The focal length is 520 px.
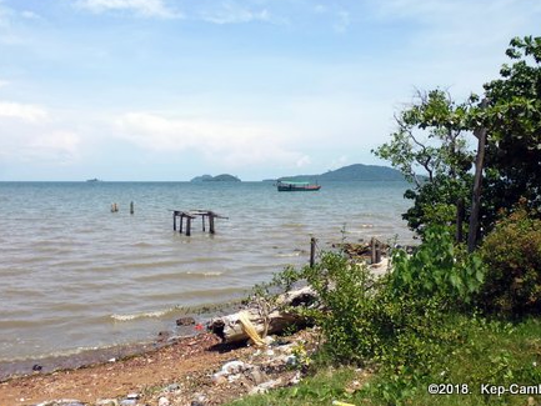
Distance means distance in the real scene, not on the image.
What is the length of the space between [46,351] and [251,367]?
6072mm

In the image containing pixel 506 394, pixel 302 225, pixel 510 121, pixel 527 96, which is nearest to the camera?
pixel 506 394

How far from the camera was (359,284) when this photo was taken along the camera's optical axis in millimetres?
7319

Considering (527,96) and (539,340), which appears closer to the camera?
(539,340)

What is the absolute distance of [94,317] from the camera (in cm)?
1328

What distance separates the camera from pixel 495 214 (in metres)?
11.6

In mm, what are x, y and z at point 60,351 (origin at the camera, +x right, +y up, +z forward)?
(-4578, -3242, 11122)

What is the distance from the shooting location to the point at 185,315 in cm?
1385

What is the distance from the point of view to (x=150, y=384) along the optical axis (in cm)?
824

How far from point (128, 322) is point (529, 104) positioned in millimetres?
10170

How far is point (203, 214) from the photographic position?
33.1 meters

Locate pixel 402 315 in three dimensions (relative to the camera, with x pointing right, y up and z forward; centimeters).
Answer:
(156, -133, 621)

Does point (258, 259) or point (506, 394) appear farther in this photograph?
point (258, 259)

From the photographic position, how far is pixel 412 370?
5.51 m

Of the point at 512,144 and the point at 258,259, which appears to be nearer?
the point at 512,144

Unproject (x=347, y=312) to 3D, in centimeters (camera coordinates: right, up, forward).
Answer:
(96, -136, 648)

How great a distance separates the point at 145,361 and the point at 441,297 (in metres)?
6.15

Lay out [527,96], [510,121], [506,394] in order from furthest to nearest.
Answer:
[527,96], [510,121], [506,394]

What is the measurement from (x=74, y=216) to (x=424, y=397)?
43951mm

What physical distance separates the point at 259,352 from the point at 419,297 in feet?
10.2

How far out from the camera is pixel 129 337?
12.0 m

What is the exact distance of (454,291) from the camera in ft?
22.2

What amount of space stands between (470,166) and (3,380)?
36.3 ft
